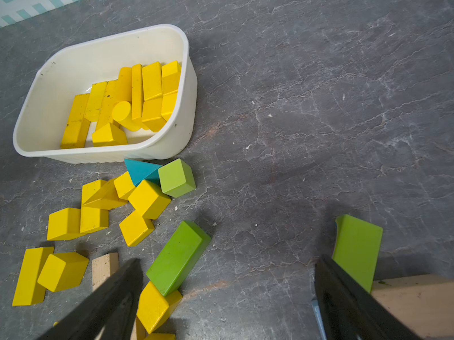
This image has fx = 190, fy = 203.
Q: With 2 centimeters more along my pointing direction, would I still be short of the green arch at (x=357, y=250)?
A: yes
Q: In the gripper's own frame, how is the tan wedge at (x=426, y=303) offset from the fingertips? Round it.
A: In the end effector's frame, the offset from the fingertips to the tan wedge at (x=426, y=303) is 6 inches right, 2 inches down and 1 inch forward.
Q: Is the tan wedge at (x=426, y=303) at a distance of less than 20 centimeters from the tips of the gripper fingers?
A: yes
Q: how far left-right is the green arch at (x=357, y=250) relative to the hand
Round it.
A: Roughly 4 inches right for the green arch at (x=357, y=250).
